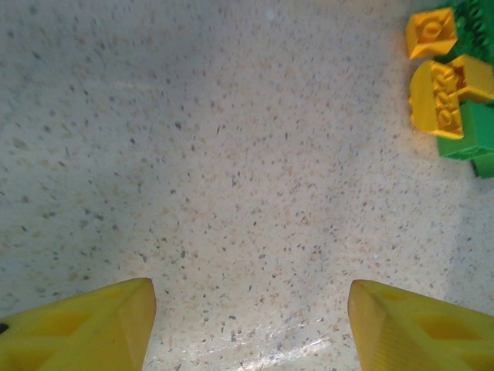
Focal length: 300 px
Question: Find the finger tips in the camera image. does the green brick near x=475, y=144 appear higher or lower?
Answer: higher

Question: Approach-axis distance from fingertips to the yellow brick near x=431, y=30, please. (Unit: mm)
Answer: 224

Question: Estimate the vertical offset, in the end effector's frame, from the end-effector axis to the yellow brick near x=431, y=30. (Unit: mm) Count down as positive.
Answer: -75

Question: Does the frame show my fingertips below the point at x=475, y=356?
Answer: no

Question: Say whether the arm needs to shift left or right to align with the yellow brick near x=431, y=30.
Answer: right

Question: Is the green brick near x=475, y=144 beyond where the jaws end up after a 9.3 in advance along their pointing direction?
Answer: no

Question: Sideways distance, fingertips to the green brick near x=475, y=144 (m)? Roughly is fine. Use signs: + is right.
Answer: 0.18

